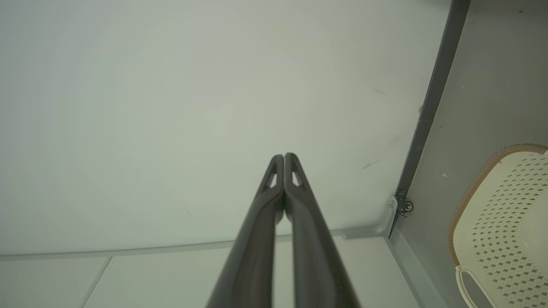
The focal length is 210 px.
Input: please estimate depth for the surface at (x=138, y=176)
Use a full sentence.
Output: From the lens, the surface at (x=138, y=176) is about 25.4 in away.
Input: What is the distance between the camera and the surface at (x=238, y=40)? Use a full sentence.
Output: Relative to the camera, the surface at (x=238, y=40) sits at a depth of 18.6 in.
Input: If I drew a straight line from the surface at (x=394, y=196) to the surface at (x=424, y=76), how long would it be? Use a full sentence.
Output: The segment joining the surface at (x=394, y=196) and the surface at (x=424, y=76) has a length of 16.7 in.
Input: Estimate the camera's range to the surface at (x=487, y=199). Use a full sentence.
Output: The surface at (x=487, y=199) lies at roughly 14.3 in from the camera.
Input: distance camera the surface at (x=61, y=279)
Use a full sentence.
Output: The camera is separated from the surface at (x=61, y=279) by 30.0 in.
